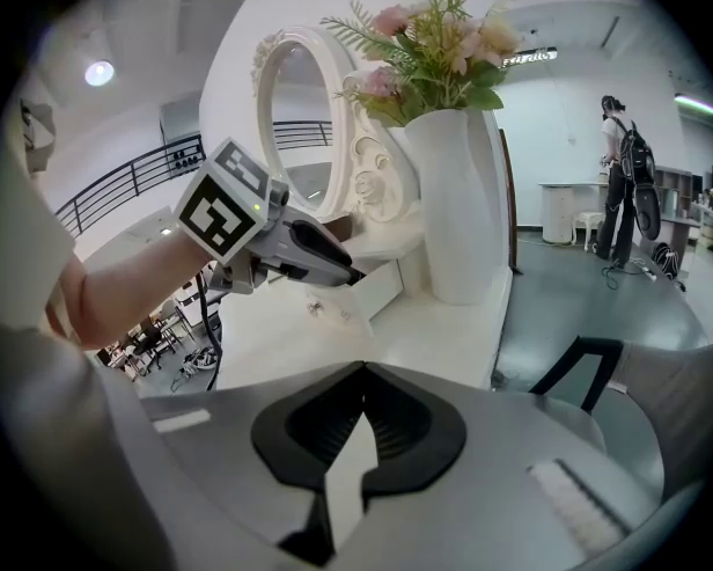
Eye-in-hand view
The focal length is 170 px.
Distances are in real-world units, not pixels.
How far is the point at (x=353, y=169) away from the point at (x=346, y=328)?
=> 13.1 inches
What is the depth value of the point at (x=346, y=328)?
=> 9.4 inches
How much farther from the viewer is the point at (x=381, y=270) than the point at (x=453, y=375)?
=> 3.9 inches
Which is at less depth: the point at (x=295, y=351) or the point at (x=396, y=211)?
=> the point at (x=295, y=351)
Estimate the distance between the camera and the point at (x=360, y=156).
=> 12.1 inches
